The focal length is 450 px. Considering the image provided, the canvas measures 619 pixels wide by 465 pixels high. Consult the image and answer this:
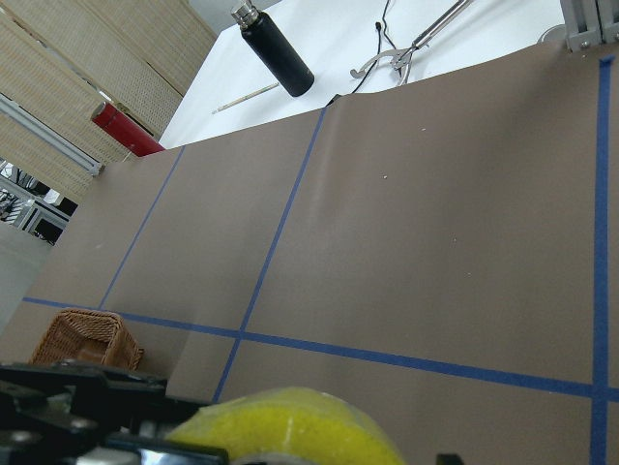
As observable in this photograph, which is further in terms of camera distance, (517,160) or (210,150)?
(210,150)

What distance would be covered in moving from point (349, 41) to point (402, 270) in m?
0.728

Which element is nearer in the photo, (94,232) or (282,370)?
(282,370)

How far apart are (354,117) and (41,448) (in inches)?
24.48

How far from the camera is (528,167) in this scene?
1.522ft

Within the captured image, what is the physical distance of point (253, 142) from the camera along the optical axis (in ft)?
2.719

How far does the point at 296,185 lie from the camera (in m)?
0.681

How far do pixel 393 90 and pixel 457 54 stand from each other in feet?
0.699

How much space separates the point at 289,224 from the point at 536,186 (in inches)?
12.81

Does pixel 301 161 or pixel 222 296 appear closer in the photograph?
pixel 222 296

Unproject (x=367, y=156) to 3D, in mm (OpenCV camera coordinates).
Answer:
(80, -104, 622)

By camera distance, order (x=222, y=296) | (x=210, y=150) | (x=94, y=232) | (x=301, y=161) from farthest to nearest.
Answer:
(x=94, y=232), (x=210, y=150), (x=301, y=161), (x=222, y=296)

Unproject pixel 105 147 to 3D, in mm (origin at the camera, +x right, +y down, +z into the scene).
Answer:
(-768, -313, 1679)

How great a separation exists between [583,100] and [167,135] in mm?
1193

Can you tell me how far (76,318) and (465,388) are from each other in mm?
628

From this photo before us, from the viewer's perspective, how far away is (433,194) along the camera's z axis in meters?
0.519

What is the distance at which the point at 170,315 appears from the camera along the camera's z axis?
2.285ft

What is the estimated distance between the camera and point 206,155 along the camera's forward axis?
0.918 metres

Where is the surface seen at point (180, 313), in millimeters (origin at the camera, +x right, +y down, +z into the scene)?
(-198, 126, 684)

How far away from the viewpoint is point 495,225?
45.2cm

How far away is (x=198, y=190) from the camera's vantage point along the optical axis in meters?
0.858

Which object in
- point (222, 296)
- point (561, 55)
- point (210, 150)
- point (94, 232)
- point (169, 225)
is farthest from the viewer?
point (94, 232)

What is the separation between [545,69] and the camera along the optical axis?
517 millimetres
